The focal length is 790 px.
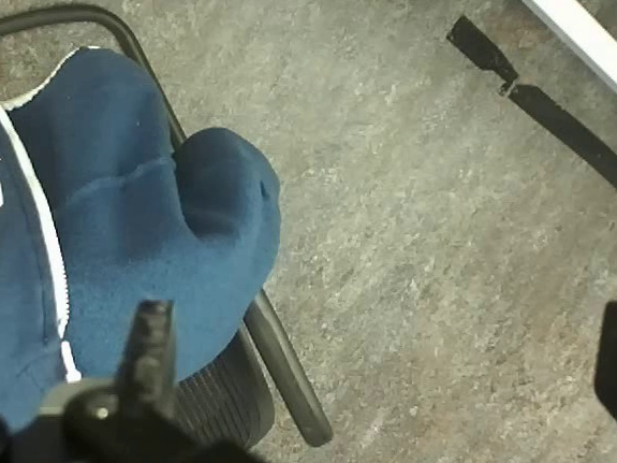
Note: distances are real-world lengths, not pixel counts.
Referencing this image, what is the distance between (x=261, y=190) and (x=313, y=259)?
3.083 ft

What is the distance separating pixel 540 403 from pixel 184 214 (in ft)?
4.985

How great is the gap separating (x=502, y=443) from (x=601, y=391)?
175.0 centimetres

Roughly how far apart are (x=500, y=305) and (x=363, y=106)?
541mm

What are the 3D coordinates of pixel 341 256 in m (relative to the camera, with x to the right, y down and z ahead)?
(0.061, 0.047, 1.510)

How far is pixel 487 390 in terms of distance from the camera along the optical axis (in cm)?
174.2

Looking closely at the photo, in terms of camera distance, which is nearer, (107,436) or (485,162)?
(107,436)

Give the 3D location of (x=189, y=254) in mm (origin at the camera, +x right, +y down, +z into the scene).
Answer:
(-64, 12, 417)

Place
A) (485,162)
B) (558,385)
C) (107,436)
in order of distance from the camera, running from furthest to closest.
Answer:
(558,385)
(485,162)
(107,436)

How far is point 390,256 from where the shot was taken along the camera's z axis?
1.542 m

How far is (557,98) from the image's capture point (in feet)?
5.009

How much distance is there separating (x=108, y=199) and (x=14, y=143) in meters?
0.070

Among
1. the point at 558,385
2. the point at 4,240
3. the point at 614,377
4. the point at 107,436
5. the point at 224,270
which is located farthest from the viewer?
the point at 558,385

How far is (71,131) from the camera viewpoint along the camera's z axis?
19.27 inches

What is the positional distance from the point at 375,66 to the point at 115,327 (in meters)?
1.085

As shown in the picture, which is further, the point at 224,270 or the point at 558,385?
the point at 558,385

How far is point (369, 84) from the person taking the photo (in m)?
1.401

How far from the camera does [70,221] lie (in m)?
0.406

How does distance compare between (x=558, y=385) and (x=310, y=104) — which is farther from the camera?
(x=558, y=385)

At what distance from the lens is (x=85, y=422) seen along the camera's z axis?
10.9 centimetres

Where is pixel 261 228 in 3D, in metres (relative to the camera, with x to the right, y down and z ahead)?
(-0.032, -0.002, 0.523)

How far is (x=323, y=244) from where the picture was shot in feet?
4.885

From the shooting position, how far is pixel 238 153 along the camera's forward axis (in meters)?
0.575
